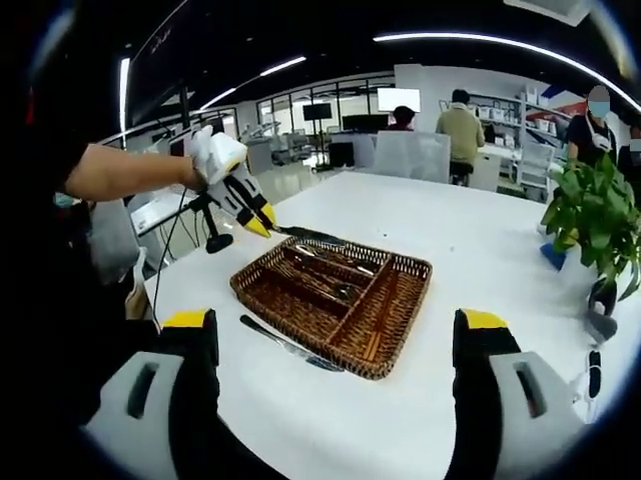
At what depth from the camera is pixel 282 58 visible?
3.741 m

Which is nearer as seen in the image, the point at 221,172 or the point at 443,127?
the point at 221,172

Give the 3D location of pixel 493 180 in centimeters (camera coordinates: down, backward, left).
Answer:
(-56.1, -215.0, -211.8)

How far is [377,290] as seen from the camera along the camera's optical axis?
0.403 meters

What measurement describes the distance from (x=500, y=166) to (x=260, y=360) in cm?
307.1

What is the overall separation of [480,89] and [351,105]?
3.655 m

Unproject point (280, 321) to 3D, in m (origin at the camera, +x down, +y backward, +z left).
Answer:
(0.163, -0.318, 0.084)

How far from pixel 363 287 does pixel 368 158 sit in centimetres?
447.4

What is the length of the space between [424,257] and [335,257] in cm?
22.4

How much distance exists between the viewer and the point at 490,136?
375.8 cm

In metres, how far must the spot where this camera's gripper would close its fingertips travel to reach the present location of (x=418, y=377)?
0.237

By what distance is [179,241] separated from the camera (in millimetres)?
2297

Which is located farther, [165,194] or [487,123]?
[487,123]

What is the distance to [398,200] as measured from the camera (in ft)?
2.713

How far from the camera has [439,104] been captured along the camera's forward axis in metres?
4.266

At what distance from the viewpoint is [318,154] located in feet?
17.359

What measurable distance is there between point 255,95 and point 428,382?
23.668 ft

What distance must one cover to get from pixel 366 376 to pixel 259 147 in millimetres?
5295

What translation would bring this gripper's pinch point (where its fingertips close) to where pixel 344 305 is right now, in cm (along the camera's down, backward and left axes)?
(8.5, -21.4, -1.0)

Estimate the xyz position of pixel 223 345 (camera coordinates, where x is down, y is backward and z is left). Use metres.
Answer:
(0.227, -0.307, 0.199)

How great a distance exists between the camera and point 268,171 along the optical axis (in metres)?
5.114

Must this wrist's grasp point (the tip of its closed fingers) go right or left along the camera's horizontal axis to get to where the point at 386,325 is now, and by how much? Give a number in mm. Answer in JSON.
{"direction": "right", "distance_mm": 83}

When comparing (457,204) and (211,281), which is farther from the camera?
(457,204)

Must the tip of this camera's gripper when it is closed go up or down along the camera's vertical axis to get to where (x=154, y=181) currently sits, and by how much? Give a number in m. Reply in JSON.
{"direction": "up", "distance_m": 0.127}

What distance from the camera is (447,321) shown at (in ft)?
1.036

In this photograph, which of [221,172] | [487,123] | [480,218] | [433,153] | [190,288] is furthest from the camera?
[487,123]

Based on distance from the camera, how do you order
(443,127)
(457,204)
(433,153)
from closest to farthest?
(457,204), (433,153), (443,127)
